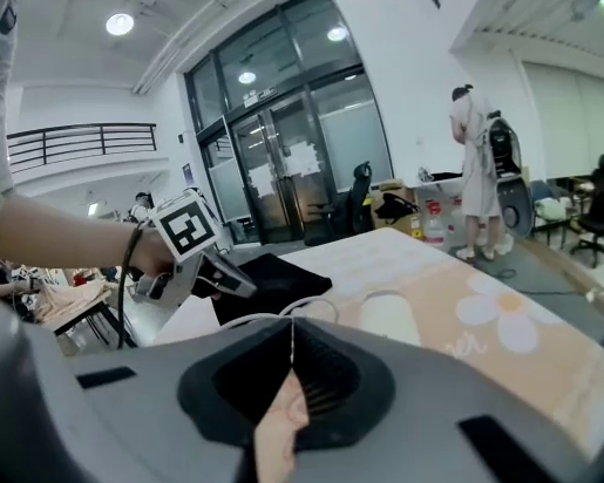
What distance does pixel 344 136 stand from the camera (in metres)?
2.393

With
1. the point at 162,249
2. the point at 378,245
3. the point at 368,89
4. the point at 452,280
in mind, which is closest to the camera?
the point at 162,249

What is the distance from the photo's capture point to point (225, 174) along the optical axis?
3.329 metres

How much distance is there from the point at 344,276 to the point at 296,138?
2803mm

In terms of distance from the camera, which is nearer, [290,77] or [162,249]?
[162,249]

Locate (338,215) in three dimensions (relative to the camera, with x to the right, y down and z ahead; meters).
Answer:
(0.349, -0.250, 1.671)

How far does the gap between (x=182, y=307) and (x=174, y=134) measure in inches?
173.03

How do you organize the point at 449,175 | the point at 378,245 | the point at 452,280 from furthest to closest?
the point at 449,175
the point at 378,245
the point at 452,280

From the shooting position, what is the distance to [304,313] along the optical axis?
324mm

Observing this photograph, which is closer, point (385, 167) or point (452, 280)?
point (452, 280)

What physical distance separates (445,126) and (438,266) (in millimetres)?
2483

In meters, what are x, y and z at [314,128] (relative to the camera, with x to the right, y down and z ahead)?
(0.211, -1.737, 2.430)

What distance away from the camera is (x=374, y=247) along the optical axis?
1.663 ft

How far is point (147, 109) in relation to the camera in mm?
2837

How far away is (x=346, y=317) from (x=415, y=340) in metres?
0.147

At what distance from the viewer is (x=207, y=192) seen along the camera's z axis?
339.9cm

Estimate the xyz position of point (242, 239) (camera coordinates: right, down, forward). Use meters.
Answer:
(-1.348, -0.031, 3.879)

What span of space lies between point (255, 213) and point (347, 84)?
2728 mm

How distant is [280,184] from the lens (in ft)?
9.781

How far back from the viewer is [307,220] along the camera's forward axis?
310.1cm

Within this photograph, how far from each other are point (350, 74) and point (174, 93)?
369.7cm

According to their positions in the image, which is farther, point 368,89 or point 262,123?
point 262,123

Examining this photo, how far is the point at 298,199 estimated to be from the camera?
2994mm
